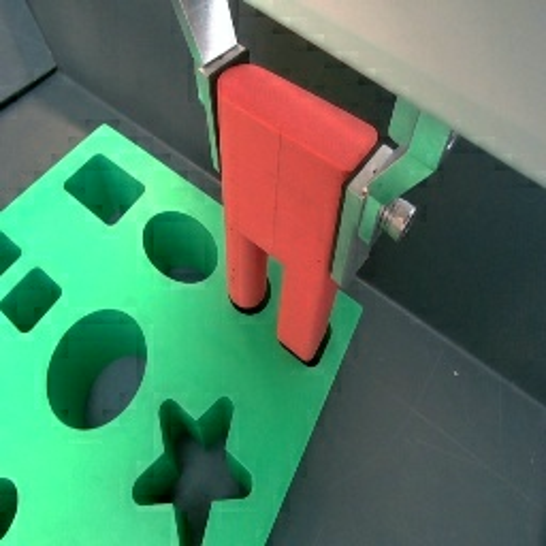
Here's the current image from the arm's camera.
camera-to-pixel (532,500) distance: 21.1cm
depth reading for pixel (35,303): 21.7cm
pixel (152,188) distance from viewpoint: 24.1cm
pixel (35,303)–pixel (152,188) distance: 9.6cm
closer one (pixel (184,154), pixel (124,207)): Pixel (124,207)
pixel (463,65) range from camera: 6.4cm
